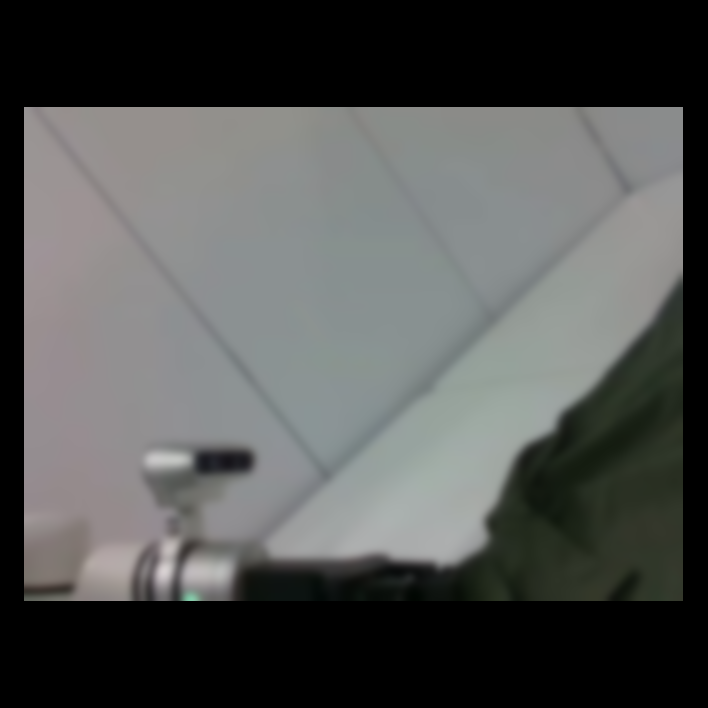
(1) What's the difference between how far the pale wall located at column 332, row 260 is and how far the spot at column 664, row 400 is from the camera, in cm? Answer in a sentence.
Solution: It's 45.4 cm deeper.
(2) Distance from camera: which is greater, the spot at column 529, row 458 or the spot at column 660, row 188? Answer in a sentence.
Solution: It's the spot at column 660, row 188.
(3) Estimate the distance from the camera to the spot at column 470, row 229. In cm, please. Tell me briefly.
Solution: 102.9 cm or so.
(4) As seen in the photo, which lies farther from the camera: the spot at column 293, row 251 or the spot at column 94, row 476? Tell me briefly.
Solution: The spot at column 293, row 251.
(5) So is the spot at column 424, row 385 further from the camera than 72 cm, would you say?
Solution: yep
